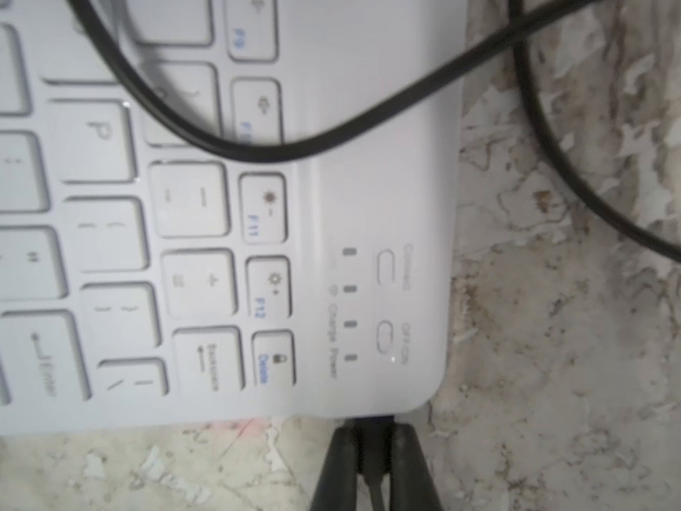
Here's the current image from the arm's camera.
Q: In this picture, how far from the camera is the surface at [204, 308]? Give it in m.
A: about 0.080 m
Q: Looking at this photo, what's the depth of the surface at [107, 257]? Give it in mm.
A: about 76 mm
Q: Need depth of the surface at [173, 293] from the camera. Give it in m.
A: about 0.078 m
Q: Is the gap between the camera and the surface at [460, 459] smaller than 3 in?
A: no
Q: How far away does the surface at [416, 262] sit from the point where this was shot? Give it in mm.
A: about 77 mm
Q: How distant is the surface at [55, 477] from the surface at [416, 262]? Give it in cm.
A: about 10.4 cm
